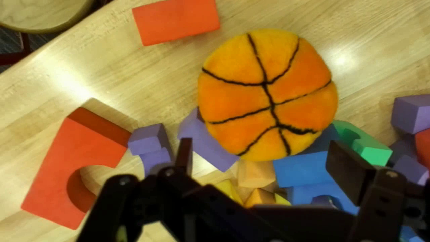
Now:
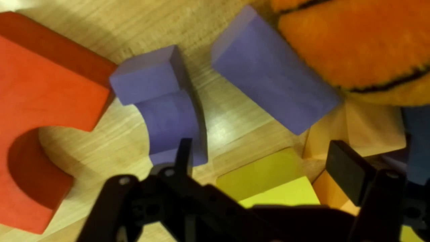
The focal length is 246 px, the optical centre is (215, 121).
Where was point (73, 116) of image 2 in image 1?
[106, 160]
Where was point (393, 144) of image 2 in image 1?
[268, 178]
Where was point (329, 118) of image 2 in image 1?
[242, 163]
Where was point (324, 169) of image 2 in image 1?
[252, 192]
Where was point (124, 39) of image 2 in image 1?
[134, 119]
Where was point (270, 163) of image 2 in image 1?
hidden
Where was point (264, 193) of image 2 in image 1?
hidden
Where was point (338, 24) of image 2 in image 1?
[218, 132]
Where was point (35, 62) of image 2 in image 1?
[93, 135]
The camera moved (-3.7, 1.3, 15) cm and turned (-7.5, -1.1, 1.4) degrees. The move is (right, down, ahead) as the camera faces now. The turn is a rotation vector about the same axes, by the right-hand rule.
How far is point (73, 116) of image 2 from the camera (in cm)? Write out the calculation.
Same point in image 1: (106, 160)
Lens distortion: small
Corrected for the turn = (106, 160) rotated by (7.5, 1.1, -1.4) degrees = (114, 130)
Disparity in x = 114 - 73 = 41 px
Pixels from centre = 114 - 215 = -101 px
Depth = (focal length * move right - pixels from centre * move ahead) / disparity = (246 * (-3.7) - (-101) * 15) / 41 = (-910.2 - (-1515)) / 41 = 604.8 / 41 = 14.8 cm
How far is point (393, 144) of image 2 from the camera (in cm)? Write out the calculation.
Same point in image 1: (268, 178)
Lens distortion: small
Corrected for the turn = (268, 178) rotated by (7.5, 1.1, -1.4) degrees = (273, 144)
Disparity in x = 273 - 393 = -120 px
Pixels from centre = 273 - 215 = 58 px
Depth = (focal length * move right - pixels from centre * move ahead) / disparity = (246 * (-3.7) - 58 * 15) / (-120) = (-910.2 - 870) / (-120) = -1780.2 / (-120) = 14.8 cm
